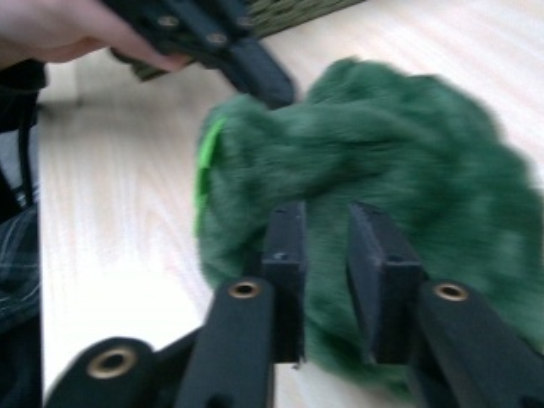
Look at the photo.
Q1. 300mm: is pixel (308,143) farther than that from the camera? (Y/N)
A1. N

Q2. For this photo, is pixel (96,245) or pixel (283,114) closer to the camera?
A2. pixel (283,114)

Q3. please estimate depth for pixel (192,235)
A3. about 216mm

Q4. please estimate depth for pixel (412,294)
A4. about 73mm

